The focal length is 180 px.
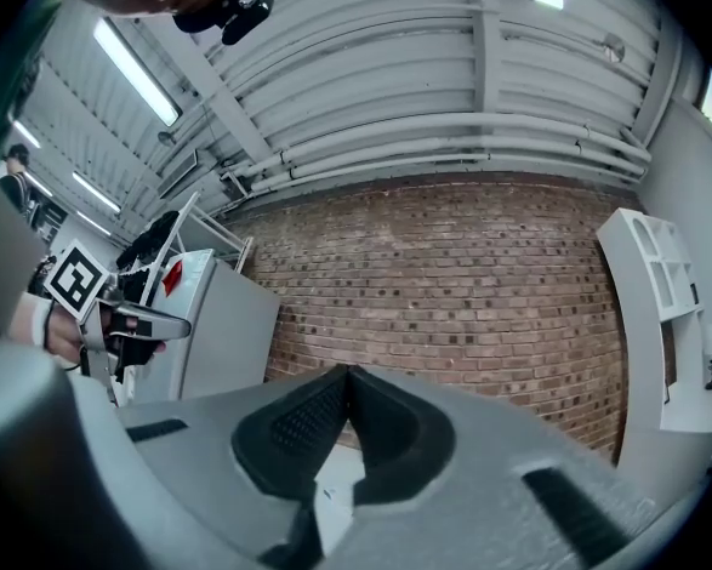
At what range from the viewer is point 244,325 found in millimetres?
815

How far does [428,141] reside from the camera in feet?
3.195

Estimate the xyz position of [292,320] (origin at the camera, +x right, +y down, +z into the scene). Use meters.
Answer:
(-0.394, 0.228, 1.099)

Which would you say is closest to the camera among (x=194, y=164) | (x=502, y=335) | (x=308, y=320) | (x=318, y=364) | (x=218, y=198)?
(x=502, y=335)

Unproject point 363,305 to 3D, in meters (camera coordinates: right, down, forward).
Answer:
(0.041, 0.111, 1.007)

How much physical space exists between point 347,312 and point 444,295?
528mm

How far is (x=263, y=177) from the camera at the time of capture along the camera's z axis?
1509mm

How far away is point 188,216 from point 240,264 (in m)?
0.544

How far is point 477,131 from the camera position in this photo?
0.923 m

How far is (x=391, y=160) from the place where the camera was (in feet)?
3.747

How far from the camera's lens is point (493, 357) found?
720mm

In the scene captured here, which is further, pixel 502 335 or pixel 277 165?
pixel 277 165

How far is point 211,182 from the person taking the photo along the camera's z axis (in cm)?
146.4

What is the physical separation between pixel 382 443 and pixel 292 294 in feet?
3.866

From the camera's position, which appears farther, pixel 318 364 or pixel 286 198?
pixel 286 198

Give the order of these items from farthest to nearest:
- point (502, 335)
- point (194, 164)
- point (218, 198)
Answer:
point (218, 198)
point (194, 164)
point (502, 335)

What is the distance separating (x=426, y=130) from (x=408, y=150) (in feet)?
0.758

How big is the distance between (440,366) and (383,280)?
533mm

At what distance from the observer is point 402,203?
1197 millimetres

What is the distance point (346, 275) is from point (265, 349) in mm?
650

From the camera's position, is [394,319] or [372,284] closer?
[394,319]

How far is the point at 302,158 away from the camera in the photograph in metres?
1.267

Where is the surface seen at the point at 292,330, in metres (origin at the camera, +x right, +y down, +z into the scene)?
(-0.386, 0.283, 1.072)
